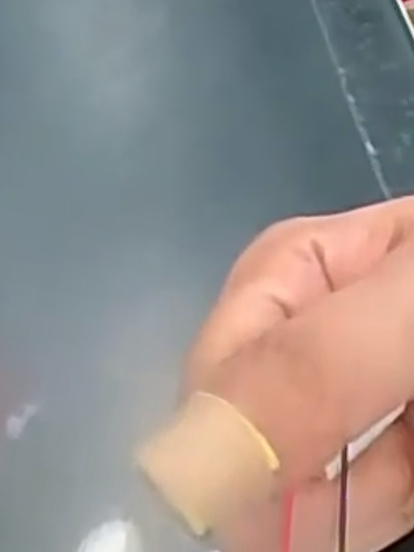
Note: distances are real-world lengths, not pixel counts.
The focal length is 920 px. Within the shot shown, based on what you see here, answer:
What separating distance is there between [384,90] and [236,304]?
5.50 inches

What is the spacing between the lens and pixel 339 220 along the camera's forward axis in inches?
7.16

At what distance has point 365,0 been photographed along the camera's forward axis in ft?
0.99

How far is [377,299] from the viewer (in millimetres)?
155

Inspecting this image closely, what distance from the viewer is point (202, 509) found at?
142 mm

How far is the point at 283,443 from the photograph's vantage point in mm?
147

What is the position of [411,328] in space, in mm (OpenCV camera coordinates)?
(33, 8, 153)

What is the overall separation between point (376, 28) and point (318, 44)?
20 mm

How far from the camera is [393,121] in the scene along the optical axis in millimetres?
279

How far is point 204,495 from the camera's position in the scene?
14.3 cm

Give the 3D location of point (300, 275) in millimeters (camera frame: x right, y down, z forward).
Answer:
(18, 0, 174)

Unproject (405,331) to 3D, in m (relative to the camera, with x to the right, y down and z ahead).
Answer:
(0.032, 0.009, 0.153)

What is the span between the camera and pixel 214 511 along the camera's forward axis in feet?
0.47

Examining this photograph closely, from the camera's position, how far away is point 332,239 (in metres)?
0.18
